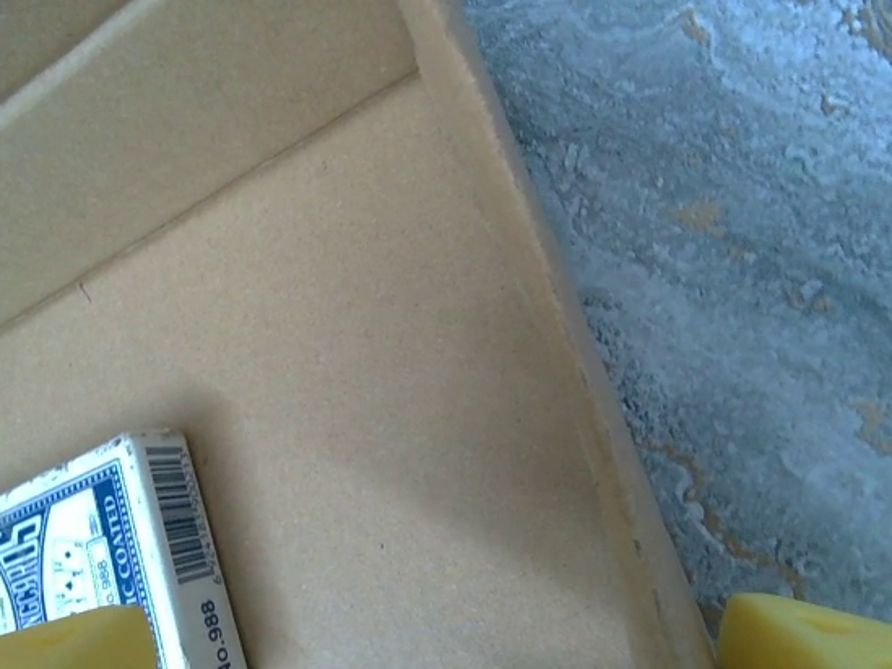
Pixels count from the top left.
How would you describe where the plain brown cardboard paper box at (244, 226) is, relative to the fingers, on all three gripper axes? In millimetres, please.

The fingertips need to go 48 mm left, 41 mm up and 97 mm forward.

